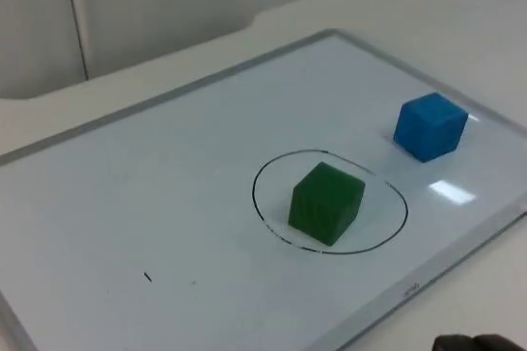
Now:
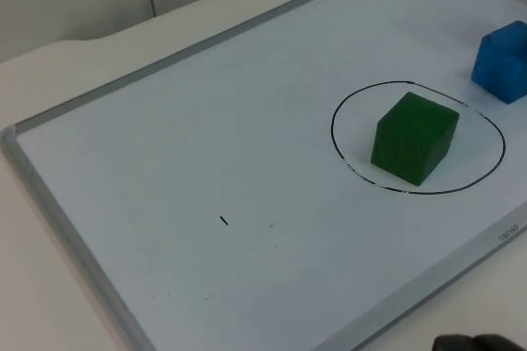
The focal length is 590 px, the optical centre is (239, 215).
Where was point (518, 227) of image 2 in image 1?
[419, 285]
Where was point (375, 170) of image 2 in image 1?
[292, 231]
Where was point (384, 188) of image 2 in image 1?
[300, 248]
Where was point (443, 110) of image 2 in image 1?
[351, 179]
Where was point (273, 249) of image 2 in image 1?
[195, 305]
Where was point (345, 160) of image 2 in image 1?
[264, 221]
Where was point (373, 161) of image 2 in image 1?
[290, 222]
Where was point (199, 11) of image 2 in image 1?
[130, 77]
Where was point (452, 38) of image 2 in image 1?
[362, 112]
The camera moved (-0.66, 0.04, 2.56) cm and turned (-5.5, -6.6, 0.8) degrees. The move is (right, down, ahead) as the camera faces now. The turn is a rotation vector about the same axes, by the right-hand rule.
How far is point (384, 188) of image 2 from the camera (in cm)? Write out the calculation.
Match in image 1: (300, 248)
Lens distortion: small
Corrected for the turn = (300, 248) rotated by (5.5, 6.6, -0.8) degrees = (370, 190)
Shift in x = 370 - 384 = -14 px
Pixels from centre = 370 - 239 = 131 px
Depth = (focal length * move right - pixels from centre * move ahead) / shift = (590 * (-0.66) - 131 * 2.56) / (-14) = (-389.4 - 335.36) / (-14) = -724.76 / (-14) = 51.8 cm
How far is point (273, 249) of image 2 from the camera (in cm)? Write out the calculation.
Match in image 1: (195, 305)
Lens distortion: small
Corrected for the turn = (195, 305) rotated by (5.5, 6.6, -0.8) degrees = (264, 248)
Shift in x = 264 - 273 = -9 px, too small to triangulate
Depth: about 48.0 cm
